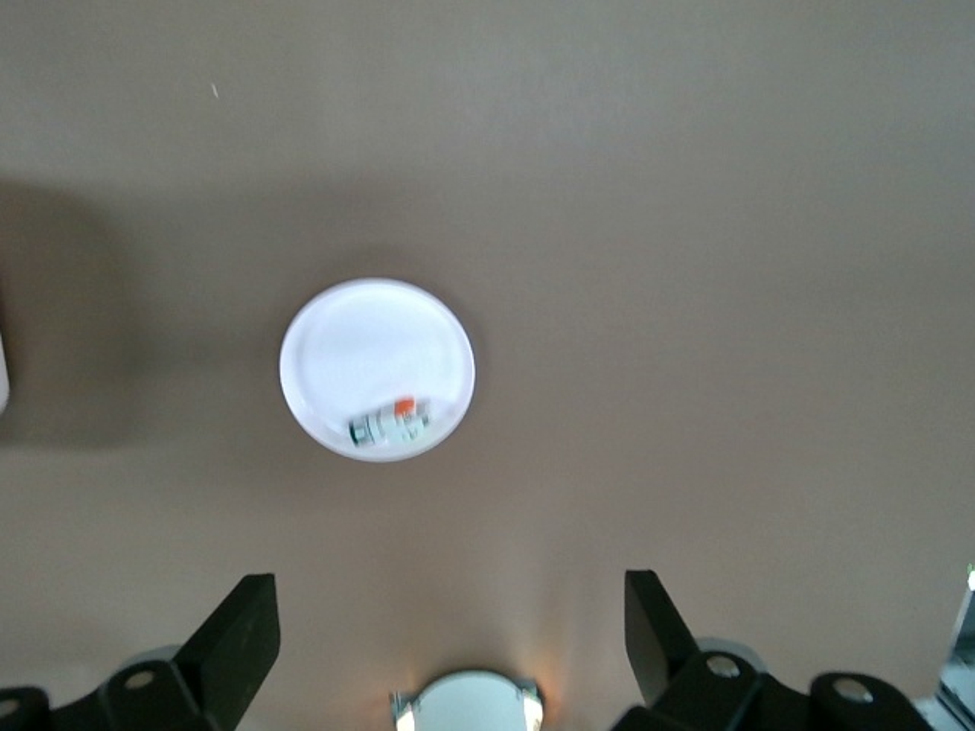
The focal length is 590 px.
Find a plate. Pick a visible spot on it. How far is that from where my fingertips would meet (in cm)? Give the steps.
Where the fingertips would meet: at (452, 582), depth ≈ 16.4 cm
Plate: at (377, 357), depth ≈ 57.1 cm
Forward = object depth - fingertip depth = 57.1 - 16.4 = 40.7 cm
Right of the fingertips ≈ -9.9 cm
Down from the fingertips ≈ -7.0 cm
Straight-line distance = sqrt(forward^2 + right^2 + down^2) = sqrt(40.7^2 + (-9.9)^2 + (-7.0)^2) = 42.5 cm
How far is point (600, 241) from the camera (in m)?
0.556
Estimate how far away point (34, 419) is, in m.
0.567
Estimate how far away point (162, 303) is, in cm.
53.9
